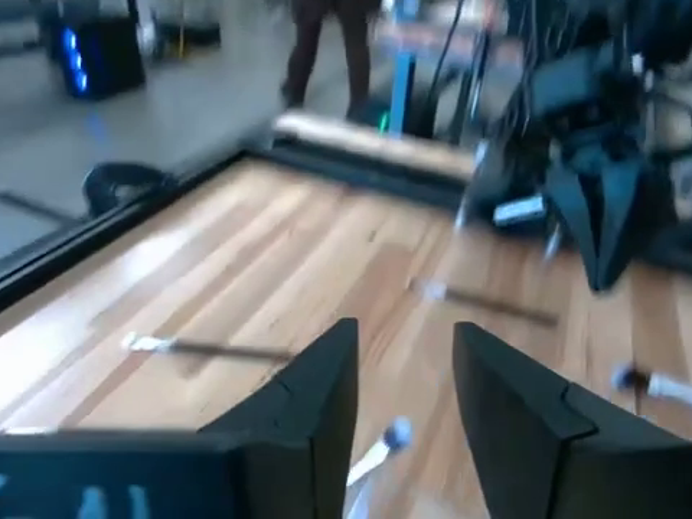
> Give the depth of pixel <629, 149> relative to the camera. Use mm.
282
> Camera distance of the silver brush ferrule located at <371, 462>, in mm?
303
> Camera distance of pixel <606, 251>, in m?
0.267
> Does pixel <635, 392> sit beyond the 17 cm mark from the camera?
Yes.
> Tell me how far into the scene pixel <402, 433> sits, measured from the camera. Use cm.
32.0
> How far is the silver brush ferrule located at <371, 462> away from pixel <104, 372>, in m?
0.208
